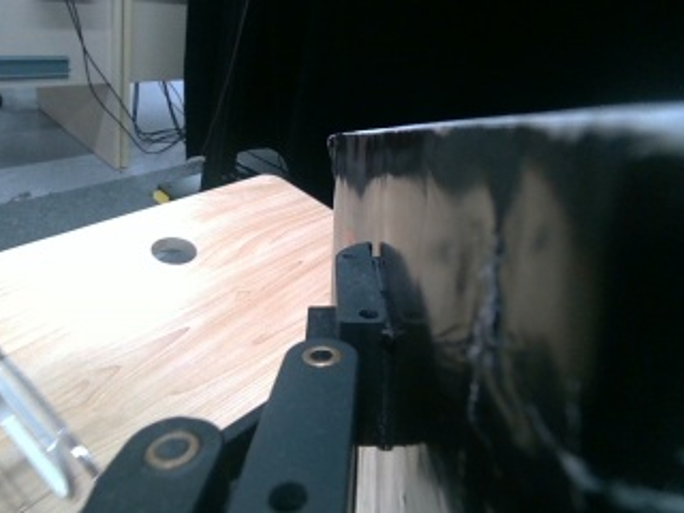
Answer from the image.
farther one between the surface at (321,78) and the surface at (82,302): the surface at (321,78)
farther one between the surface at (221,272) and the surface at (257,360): the surface at (221,272)
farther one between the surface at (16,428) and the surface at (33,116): the surface at (33,116)
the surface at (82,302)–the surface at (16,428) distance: 226 mm
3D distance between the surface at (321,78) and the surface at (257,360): 1366 mm
